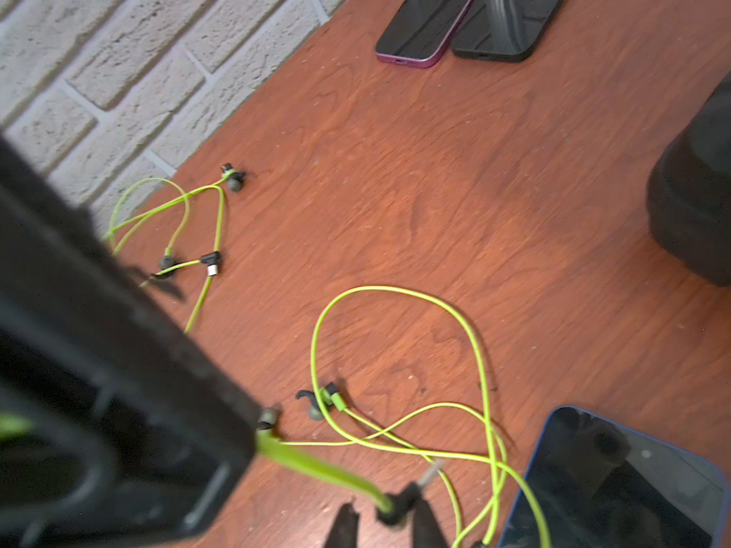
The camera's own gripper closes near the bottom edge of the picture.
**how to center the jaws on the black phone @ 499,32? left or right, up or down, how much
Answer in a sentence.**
The gripper is lined up with the black phone @ 499,32 once it moves 83 mm to the right and 145 mm up.

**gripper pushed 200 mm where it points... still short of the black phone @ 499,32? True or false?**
true

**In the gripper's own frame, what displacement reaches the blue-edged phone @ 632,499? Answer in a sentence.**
The hand-frame displacement from the fingertips to the blue-edged phone @ 632,499 is 103 mm to the right, 45 mm down and 44 mm forward.

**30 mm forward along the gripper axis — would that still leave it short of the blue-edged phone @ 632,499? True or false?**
true

